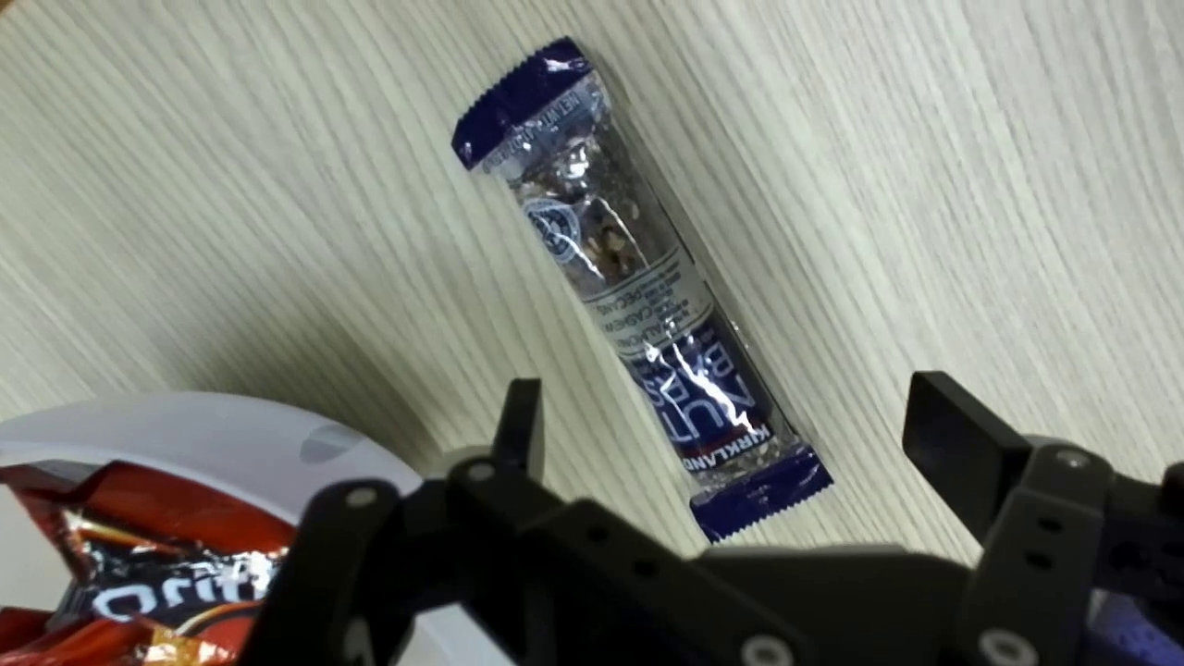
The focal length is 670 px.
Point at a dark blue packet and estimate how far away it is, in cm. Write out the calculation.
Location: (637, 306)
Edges: (505, 75), (761, 520)
Size in the image = √((761 - 505)² + (520 - 75)²) = 513 px
Actual size ≈ 16.1 cm
Depth = focal length · actual size / size in the image = 670 · 16.1 / 513 = 21.0 cm
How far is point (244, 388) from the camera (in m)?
0.244
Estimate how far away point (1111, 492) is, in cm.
10.5
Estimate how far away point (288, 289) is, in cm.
22.9
